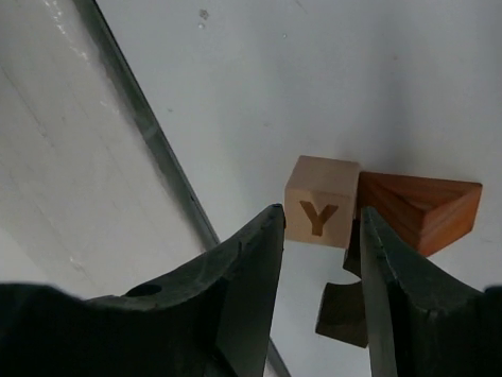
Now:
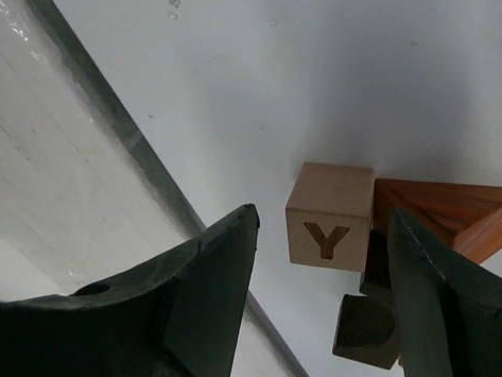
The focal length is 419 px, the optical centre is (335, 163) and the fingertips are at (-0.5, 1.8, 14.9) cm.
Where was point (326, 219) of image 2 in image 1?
[318, 198]
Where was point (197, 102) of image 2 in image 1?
[213, 99]
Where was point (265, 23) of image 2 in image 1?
[277, 36]
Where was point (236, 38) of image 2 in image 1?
[252, 47]
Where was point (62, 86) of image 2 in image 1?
[96, 80]
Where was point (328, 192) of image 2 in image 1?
[321, 178]
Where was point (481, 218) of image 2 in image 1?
[447, 202]
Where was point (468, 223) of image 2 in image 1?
[436, 205]
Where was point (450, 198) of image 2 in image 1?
[421, 186]
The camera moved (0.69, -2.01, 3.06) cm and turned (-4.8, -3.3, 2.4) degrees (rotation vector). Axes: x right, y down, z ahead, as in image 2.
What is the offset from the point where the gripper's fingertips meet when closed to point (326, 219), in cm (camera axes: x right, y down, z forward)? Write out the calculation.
Match in image 1: (318, 198)
Lens distortion: small
Corrected for the turn = (318, 198) rotated by (4.8, 3.3, -2.4) degrees = (343, 163)
Parallax in y = 163 − 219 = -56 px
Pixels from centre = 163 − 163 = 0 px
Depth = (focal length × move down − pixels from centre × move ahead) ÷ parallax = (419 × (-2.01) − 0 × 3.06) ÷ (-56) = (-842.19 − 0) ÷ (-56) = -842.19 ÷ (-56) = 15.0 cm
Right of the camera = (x − centre x) × depth ÷ focal length = (326 − 335) × 15.0 ÷ 419 = -0.3 cm
Down from the camera = (y − centre y) × depth ÷ focal length = (219 − 163) × 15.0 ÷ 419 = 2.0 cm
Offset = (right, down, depth) − fingertips = (-0.3, 2.0, 15.0) − (-0.5, 1.8, 14.9) = (0.2, 0.2, 0.1) cm
Between the fingers? yes
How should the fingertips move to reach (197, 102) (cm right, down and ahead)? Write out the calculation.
Match in image 1: (213, 99)
Lens distortion: small
Corrected for the turn = (213, 99) rotated by (4.8, 3.3, -2.4) degrees = (234, 69)
Parallax in x = 234 − 197 = 37 px
Pixels from centre = 234 − 335 = -101 px
Depth = (focal length × move right − pixels from centre × move ahead) ÷ parallax = (419 × 0.69 − (-101) × 3.06) ÷ 37 = (289.11 − (-309.06)) ÷ 37 = 598.17 ÷ 37 = 16.2 cm
Right of the camera = (x − centre x) × depth ÷ focal length = (197 − 335) × 16.2 ÷ 419 = -5.3 cm
Down from the camera = (y − centre y) × depth ÷ focal length = (102 − 163) × 16.2 ÷ 419 = -2.4 cm
Offset = (right, down, depth) − fingertips = (-5.3, -2.4, 16.2) − (-0.5, 1.8, 14.9) = (-4.8, -4.2, 1.3) cm
Between the fingers? no
